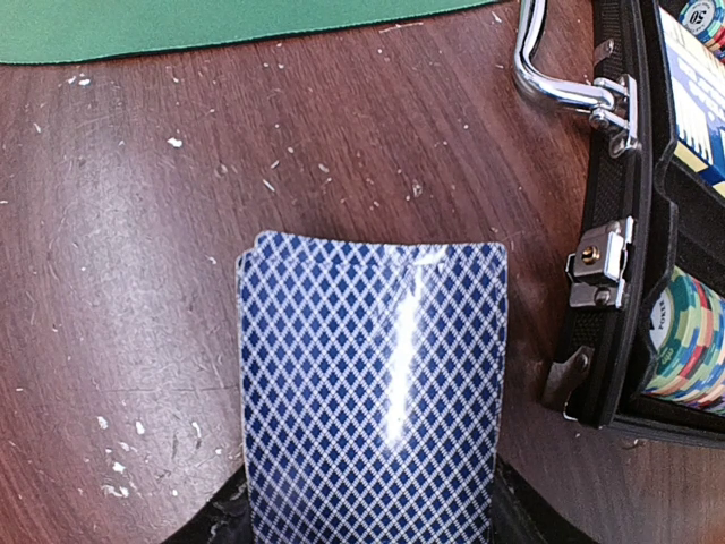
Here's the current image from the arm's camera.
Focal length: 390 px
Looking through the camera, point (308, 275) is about 8.2 centimeters away.
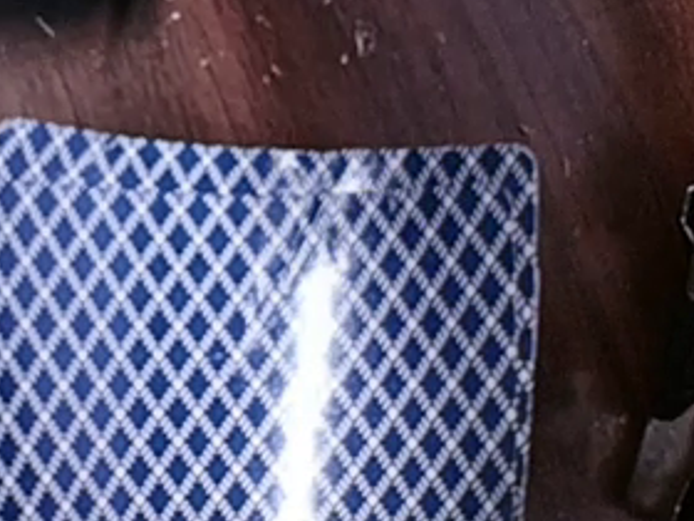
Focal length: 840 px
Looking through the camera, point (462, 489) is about 8.3 centimeters away.
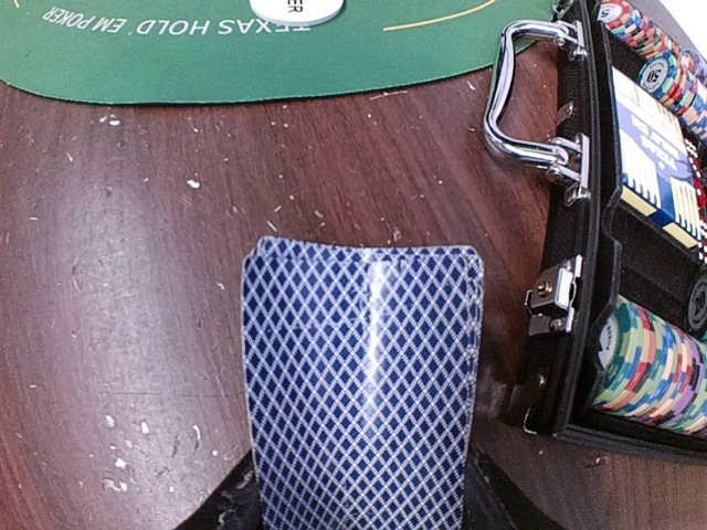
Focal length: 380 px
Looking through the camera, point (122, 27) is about 13.7 centimeters away.
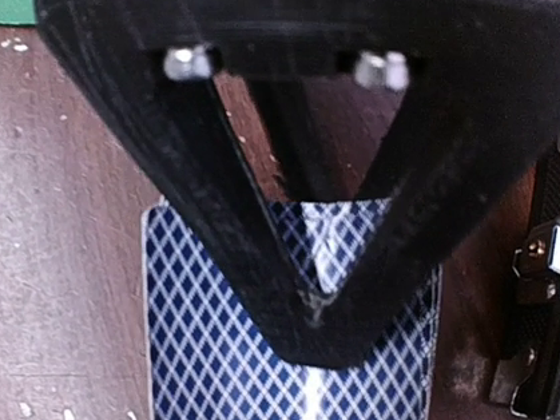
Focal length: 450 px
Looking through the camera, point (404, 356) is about 8.0 centimeters away.
